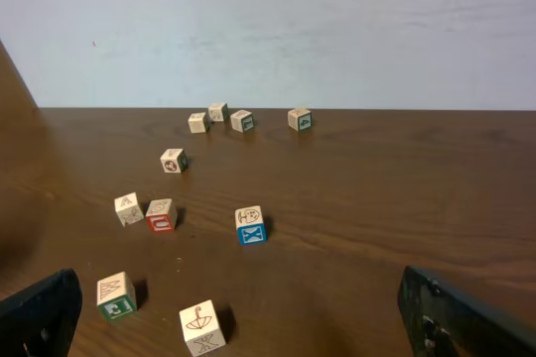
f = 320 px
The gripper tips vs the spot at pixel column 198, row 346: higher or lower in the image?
higher
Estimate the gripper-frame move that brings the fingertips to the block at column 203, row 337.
left 2.5 centimeters, down 16.0 centimeters, forward 11.5 centimeters
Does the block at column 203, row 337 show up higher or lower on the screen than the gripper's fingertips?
lower
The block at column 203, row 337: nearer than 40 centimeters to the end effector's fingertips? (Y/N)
Y
